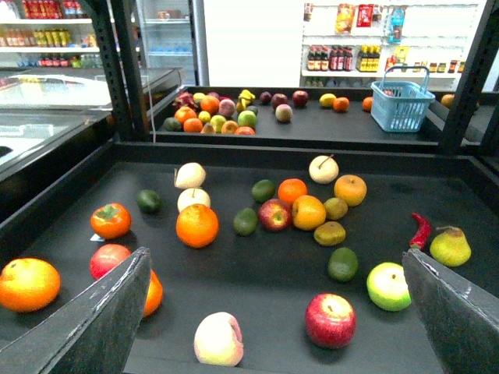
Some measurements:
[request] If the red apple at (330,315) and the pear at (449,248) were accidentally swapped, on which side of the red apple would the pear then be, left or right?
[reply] left
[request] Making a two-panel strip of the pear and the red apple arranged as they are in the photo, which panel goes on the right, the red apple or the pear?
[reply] the pear
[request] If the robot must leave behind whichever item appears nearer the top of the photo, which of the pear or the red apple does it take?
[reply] the red apple
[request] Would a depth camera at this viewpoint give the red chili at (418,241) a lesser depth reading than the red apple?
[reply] no
